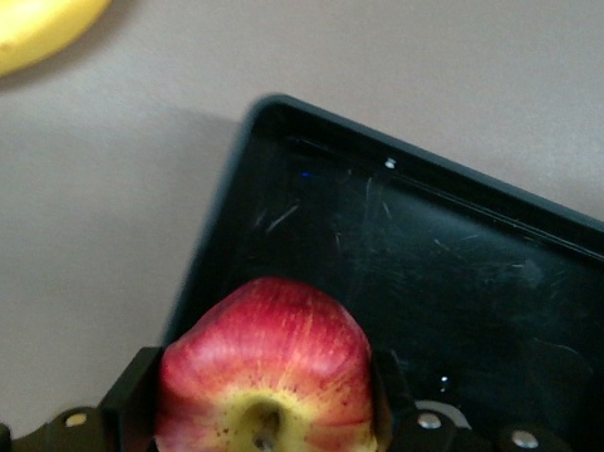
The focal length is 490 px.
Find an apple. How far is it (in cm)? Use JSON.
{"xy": [265, 408], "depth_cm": 13.4}
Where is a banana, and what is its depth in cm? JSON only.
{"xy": [20, 23], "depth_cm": 26.2}
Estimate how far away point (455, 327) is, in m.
0.301
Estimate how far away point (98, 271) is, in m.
0.311
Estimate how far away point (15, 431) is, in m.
0.323
